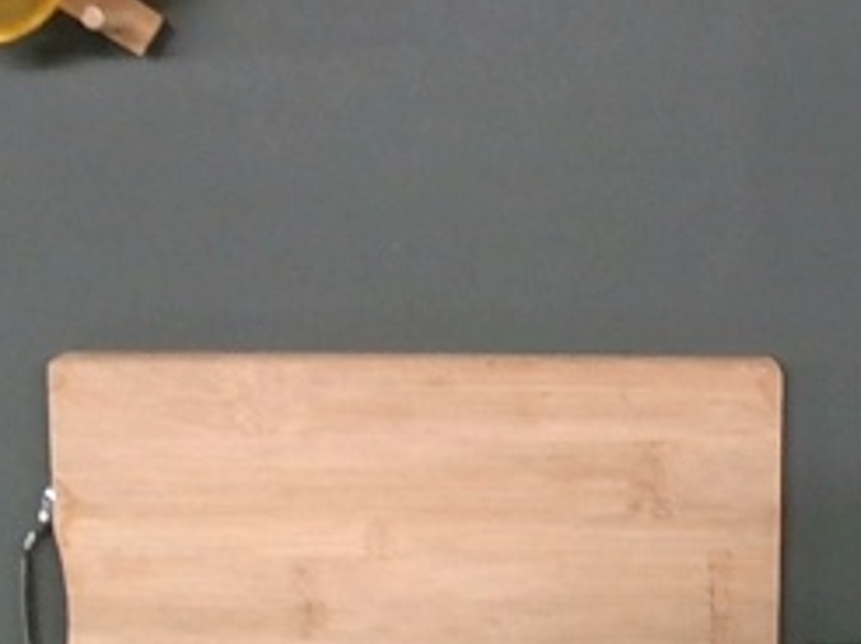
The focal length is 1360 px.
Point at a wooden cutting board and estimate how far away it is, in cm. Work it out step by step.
Pixel: (411, 610)
Edge pixels: (66, 611), (776, 616)
Apparent size = √((776 - 66)² + (616 - 611)²) = 710 px
Real size ≈ 32.8 cm
Distance from the camera = focal length · real size / apparent size = 1360 · 32.8 / 710 = 62.8 cm
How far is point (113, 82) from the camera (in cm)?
61.9
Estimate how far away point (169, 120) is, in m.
0.619
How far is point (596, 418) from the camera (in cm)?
60.7
